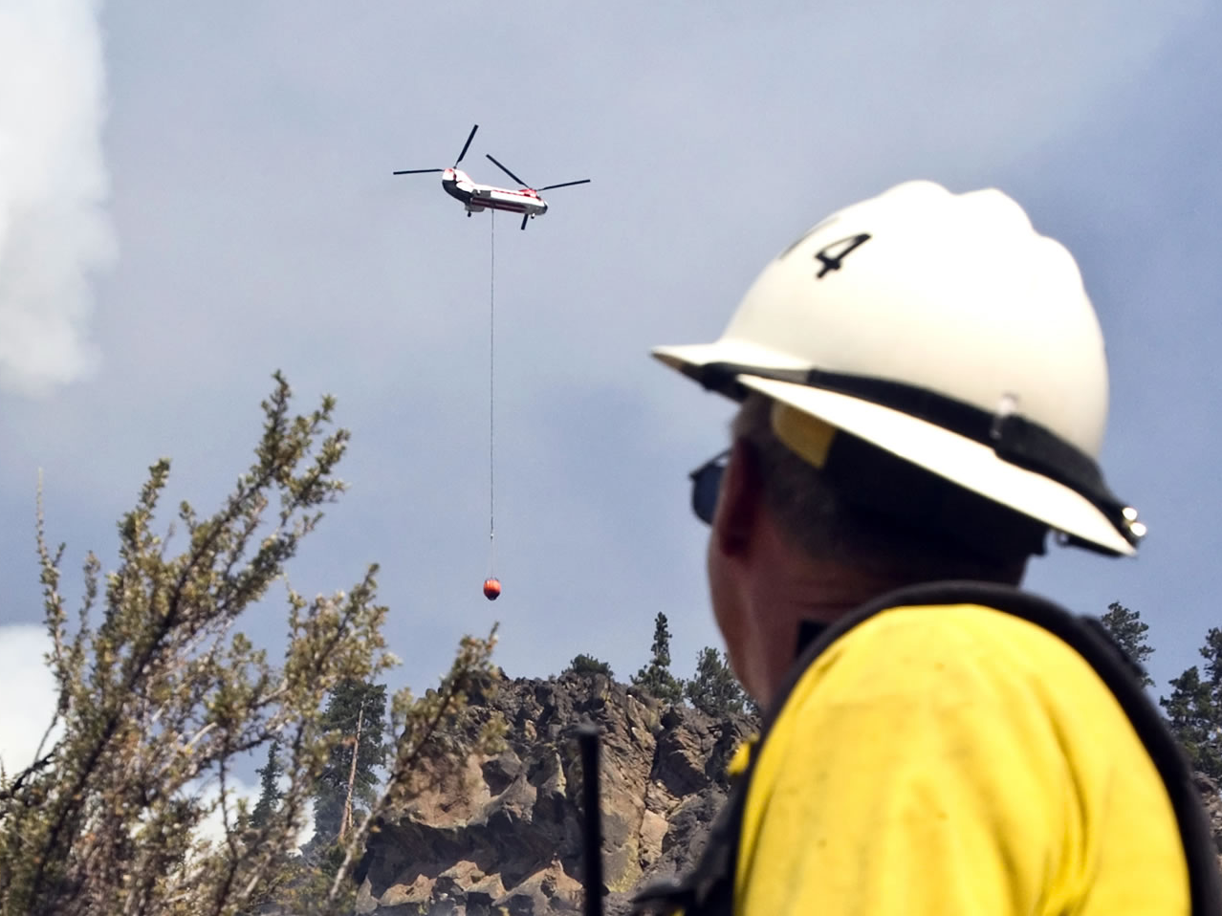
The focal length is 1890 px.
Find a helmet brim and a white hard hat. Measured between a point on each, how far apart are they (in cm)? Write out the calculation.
Helmet brim: pixel (914, 444), depth ≈ 100.5 cm
White hard hat: pixel (937, 349), depth ≈ 104.0 cm
Offset across the image ≈ 5.6 cm
Depth offset = 104.0 − 100.5 = 3.5 cm
Total distance = √(offset across the image² + depth offset²) = √(5.6² + 3.5²) = 6.6 cm
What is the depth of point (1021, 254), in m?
1.083
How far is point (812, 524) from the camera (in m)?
1.025
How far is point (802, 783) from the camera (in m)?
0.852
